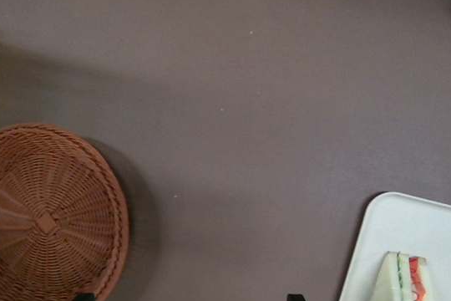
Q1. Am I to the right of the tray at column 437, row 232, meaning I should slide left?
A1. No.

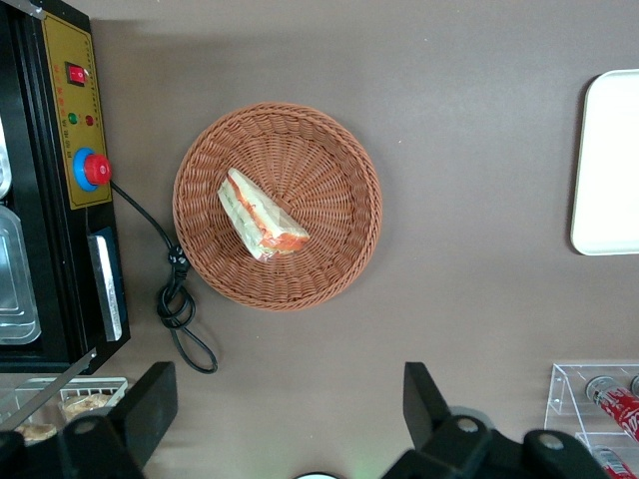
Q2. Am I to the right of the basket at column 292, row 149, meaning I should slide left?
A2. Yes.

